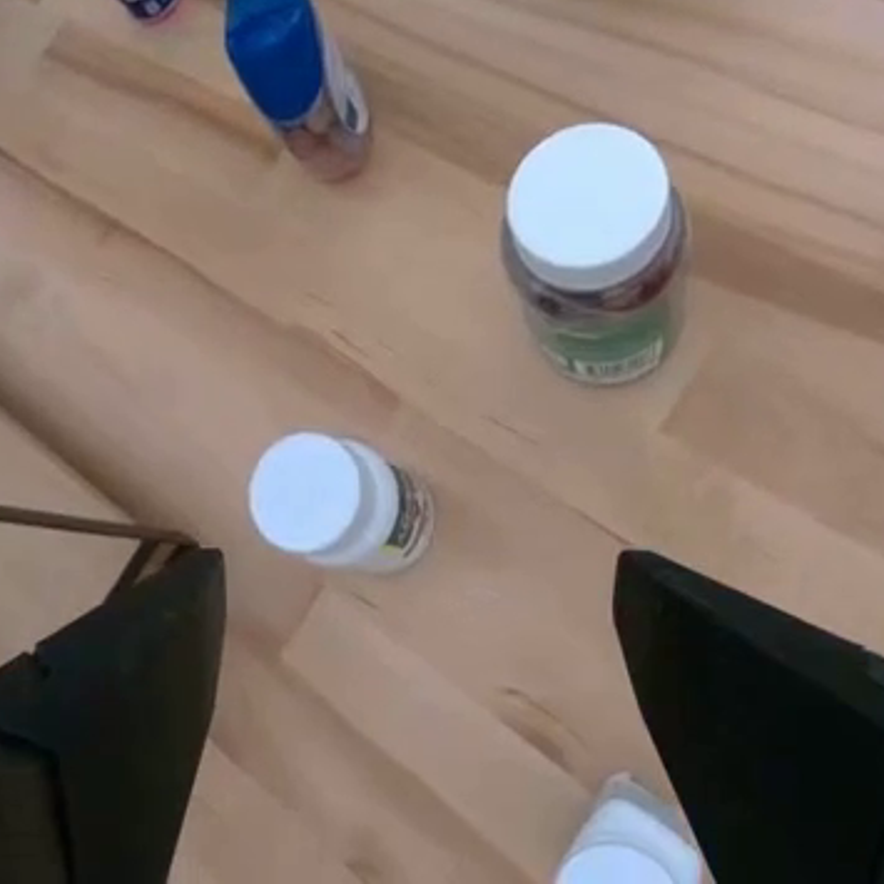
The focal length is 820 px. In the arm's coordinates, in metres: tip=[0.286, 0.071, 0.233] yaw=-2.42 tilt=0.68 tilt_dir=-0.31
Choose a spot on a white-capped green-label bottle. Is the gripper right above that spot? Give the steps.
White-capped green-label bottle: at (586, 250)
Spot straight below the gripper: (608, 608)
Error right in the image ≈ 0.010 m (as if seen from straight overhead; perspective puts the point's pixel left of the landing spot)
Error up in the image ≈ 0.106 m
Image right, in the arm's axes = (cos(yaw), sin(yaw)) = (cos(-2.42), sin(-2.42)) = (-0.751, -0.661)
Image up, in the arm's axes = (-sin(yaw), cos(yaw)) = (0.661, -0.751)
Move = error right × image right + error up × image up = 0.010 × (-0.751, -0.661) + 0.106 × (0.661, -0.751) = (0.063, -0.086) m
Target = tip + move = (0.286, 0.071) + (0.063, -0.086) = (0.349, -0.015) m
Length of the move = √(0.063² + (-0.086)²) = 0.107 m
Lined up (within 0.02 m)? 0.107 ≥ 0.02, so no
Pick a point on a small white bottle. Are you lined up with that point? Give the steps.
Small white bottle: at (334, 506)
Spot straight below the gripper: (608, 608)
Error right in the image ≈ -0.081 m
Error up in the image ≈ 0.033 m
Image right, in the arm's axes = (cos(yaw), sin(yaw)) = (cos(-2.42), sin(-2.42)) = (-0.751, -0.661)
Image up, in the arm's axes = (-sin(yaw), cos(yaw)) = (0.661, -0.751)
Move = error right × image right + error up × image up = -0.081 × (-0.751, -0.661) + 0.033 × (0.661, -0.751) = (0.083, 0.029) m
Target = tip + move = (0.286, 0.071) + (0.083, 0.029) = (0.369, 0.100) m
Length of the move = √(0.083² + 0.029²) = 0.088 m
Lined up (within 0.02 m)? 0.088 ≥ 0.02, so no
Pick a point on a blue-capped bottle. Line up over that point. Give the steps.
Blue-capped bottle: at (285, 63)
Spot straight below the gripper: (608, 608)
Error right in the image ≈ -0.110 m
Error up in the image ≈ 0.225 m
Image right, in the arm's axes = (cos(yaw), sin(yaw)) = (cos(-2.42), sin(-2.42)) = (-0.751, -0.661)
Image up, in the arm's axes = (-sin(yaw), cos(yaw)) = (0.661, -0.751)
Move = error right × image right + error up × image up = -0.110 × (-0.751, -0.661) + 0.225 × (0.661, -0.751) = (0.231, -0.096) m
Target = tip + move = (0.286, 0.071) + (0.231, -0.096) = (0.517, -0.025) m
Length of the move = √(0.231² + (-0.096)²) = 0.250 m
Lined up before the move (within 0.02 m)? 0.250 ≥ 0.02, so no
